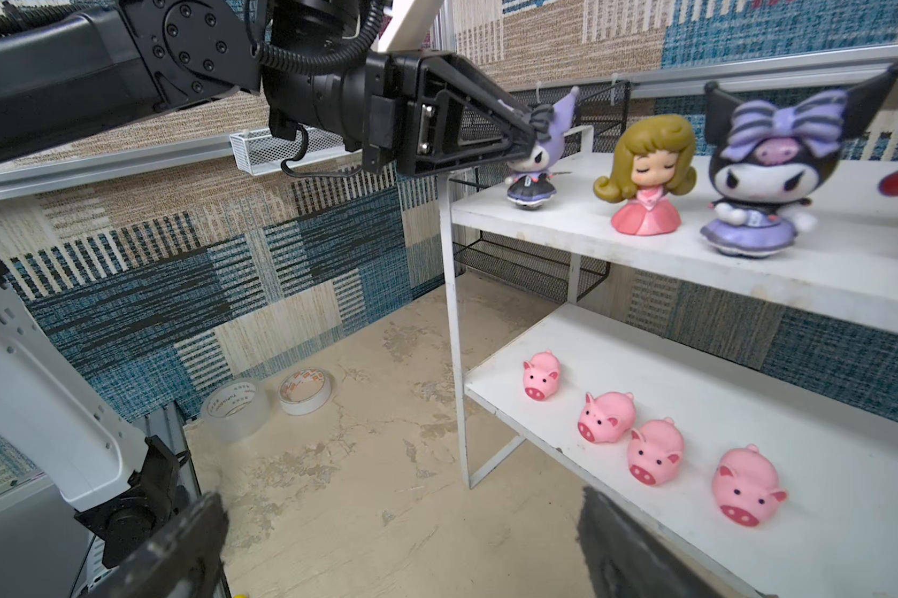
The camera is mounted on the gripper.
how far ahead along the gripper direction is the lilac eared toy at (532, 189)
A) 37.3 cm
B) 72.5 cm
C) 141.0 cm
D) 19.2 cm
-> D)
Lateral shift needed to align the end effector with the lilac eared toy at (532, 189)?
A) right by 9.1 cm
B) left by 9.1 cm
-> A)
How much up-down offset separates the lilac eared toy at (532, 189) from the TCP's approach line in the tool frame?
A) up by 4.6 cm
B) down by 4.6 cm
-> A)
